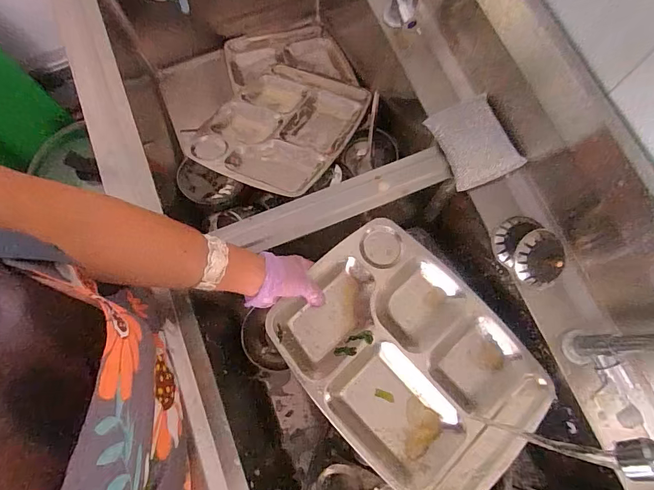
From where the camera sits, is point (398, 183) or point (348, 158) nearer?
point (398, 183)

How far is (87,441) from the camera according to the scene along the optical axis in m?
0.196

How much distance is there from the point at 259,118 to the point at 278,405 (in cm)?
53.2

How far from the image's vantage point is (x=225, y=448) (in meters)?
0.464

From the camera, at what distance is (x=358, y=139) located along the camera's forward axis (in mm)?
769

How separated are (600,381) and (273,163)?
0.559m

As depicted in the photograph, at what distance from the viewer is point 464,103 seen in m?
0.552

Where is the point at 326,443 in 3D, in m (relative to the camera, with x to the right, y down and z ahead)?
(0.000, 0.345, 0.673)

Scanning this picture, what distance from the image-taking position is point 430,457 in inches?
18.73

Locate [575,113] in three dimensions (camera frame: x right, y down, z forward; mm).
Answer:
(278, -148, 435)

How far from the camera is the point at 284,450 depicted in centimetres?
67.3

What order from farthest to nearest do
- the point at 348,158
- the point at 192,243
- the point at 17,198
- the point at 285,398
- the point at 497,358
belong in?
the point at 348,158
the point at 285,398
the point at 497,358
the point at 192,243
the point at 17,198

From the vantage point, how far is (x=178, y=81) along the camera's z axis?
86.2 cm

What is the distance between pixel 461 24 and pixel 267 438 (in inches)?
29.72

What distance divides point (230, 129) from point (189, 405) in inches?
19.05

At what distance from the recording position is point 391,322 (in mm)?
534

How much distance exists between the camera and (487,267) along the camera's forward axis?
0.563 meters

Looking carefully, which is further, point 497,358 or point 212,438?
point 497,358

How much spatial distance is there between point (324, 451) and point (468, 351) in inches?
12.50

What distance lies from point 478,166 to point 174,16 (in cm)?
69.6

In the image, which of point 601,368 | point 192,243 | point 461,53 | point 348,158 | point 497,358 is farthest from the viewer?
point 348,158

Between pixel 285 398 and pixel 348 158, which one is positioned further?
pixel 348 158

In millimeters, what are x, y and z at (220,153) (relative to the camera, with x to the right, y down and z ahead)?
(-187, -160, 680)
